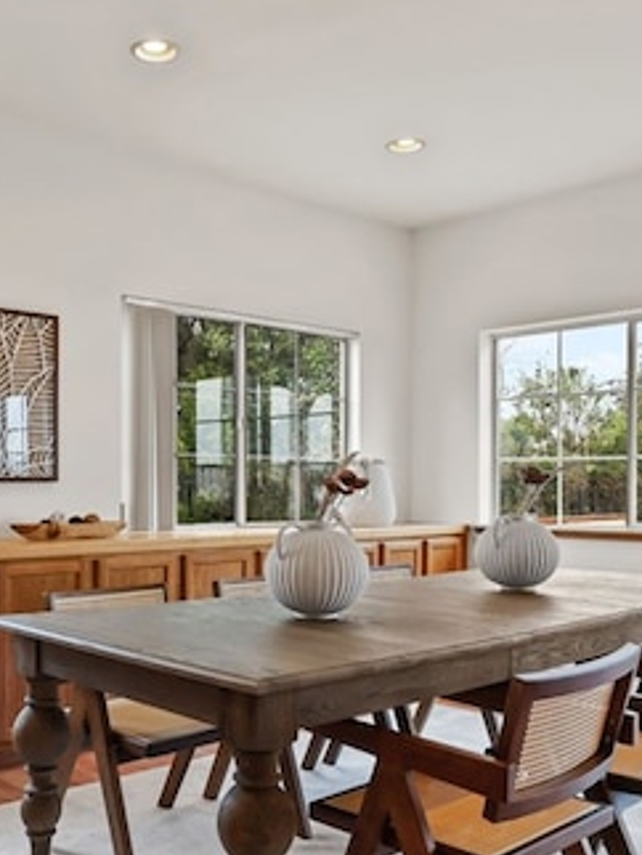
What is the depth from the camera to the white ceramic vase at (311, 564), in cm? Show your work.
Opposite edges: (265, 570), (370, 570)
Physical span across the view ≈ 26.3 cm
Span in pixels = 370 - 265 = 105 px
Focal length ≈ 930 px
Distance from the camera = focal length · physical span / span in pixels = 930 · 26.3 / 105 = 232.9 cm
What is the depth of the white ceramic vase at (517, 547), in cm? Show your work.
Opposite edges: (475, 552), (560, 552)
Physical span across the view ≈ 27.5 cm
Span in pixels = 560 - 475 = 85 px
Distance from the camera = focal length · physical span / span in pixels = 930 · 27.5 / 85 = 300.9 cm
